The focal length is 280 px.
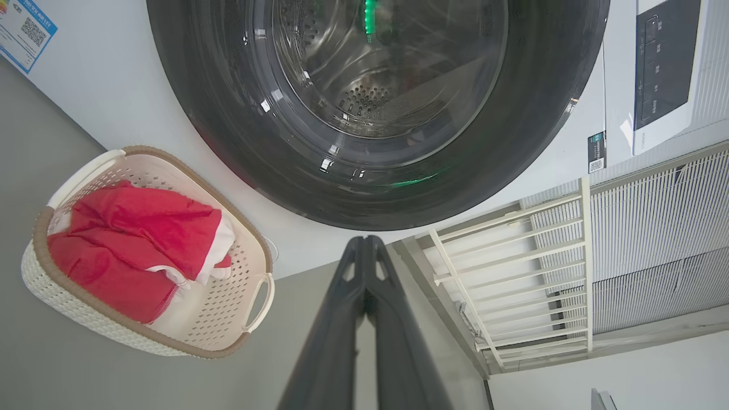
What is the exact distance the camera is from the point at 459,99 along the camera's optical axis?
0.38 m

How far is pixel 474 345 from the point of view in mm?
2365

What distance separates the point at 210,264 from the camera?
17.29 inches

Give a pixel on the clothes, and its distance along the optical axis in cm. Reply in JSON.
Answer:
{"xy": [126, 238], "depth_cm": 37.3}

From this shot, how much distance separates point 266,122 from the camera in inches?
15.03

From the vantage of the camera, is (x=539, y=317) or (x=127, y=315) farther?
(x=539, y=317)

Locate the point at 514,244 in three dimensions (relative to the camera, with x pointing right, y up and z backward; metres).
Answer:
(0.950, -0.152, -1.791)

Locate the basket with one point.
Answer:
[257, 296]

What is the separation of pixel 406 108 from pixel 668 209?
1.99 meters

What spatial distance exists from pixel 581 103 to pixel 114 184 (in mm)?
662

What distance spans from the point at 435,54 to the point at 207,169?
15.54 inches

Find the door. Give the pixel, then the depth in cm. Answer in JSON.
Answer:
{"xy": [369, 187], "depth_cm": 43.3}

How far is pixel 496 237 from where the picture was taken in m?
1.80

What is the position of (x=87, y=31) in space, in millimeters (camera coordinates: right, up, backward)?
(-364, 247, -328)

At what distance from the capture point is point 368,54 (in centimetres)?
38.0

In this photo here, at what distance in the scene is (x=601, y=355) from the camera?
233.6 centimetres

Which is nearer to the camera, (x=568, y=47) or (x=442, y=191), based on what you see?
(x=568, y=47)

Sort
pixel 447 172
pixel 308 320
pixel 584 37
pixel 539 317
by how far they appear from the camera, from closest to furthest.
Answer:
pixel 584 37 < pixel 447 172 < pixel 308 320 < pixel 539 317

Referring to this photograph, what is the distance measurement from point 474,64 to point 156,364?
650 millimetres

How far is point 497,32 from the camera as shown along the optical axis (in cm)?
31.4
